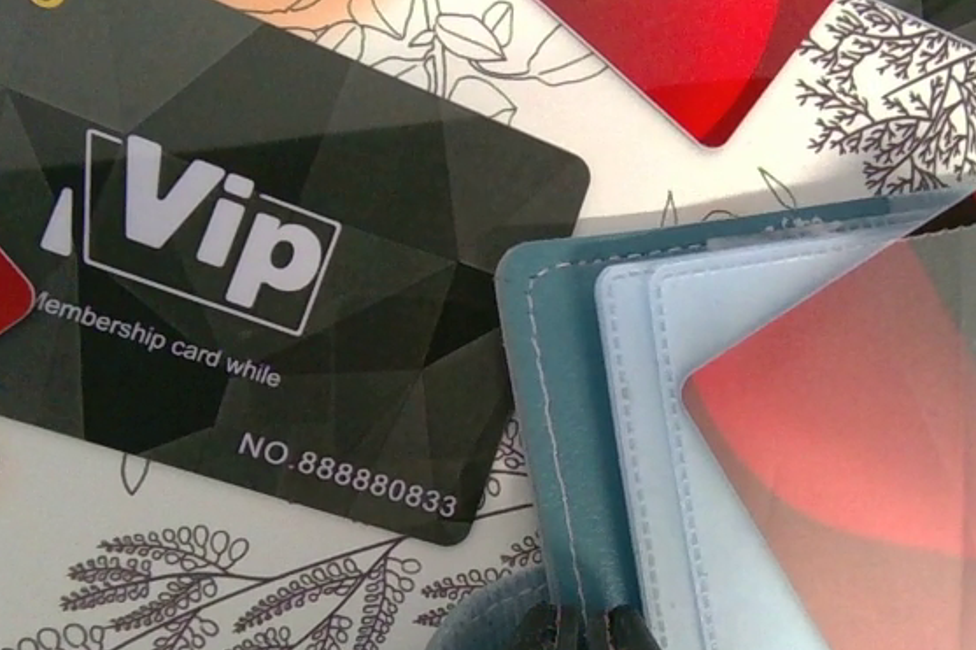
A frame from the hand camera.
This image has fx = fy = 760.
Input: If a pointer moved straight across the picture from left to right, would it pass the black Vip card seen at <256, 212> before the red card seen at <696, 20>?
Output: Yes.
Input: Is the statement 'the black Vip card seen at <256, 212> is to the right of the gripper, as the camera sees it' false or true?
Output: False.
